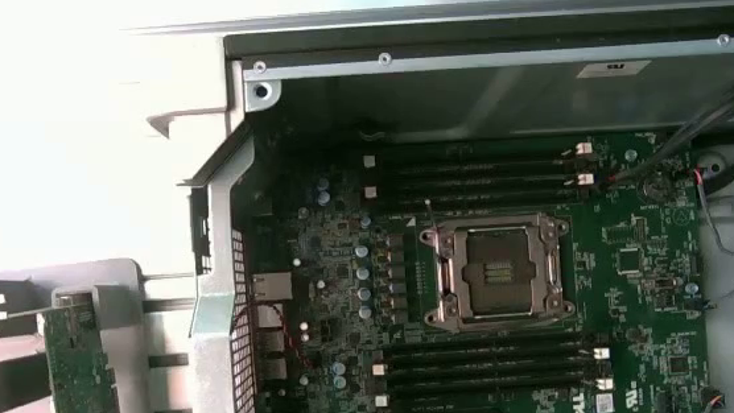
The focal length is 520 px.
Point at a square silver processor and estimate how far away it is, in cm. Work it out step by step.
Location: (498, 276)
Opposite edges: (438, 277), (560, 268)
Span in the image = √((560 − 438)² + (277 − 268)²) = 122 px
True span ≈ 8.4 cm
Distance = focal length × true span / span in the image = 520 × 8.4 / 122 = 35.8 cm
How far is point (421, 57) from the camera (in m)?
0.21
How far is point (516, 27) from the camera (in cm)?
20.3
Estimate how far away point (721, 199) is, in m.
0.38
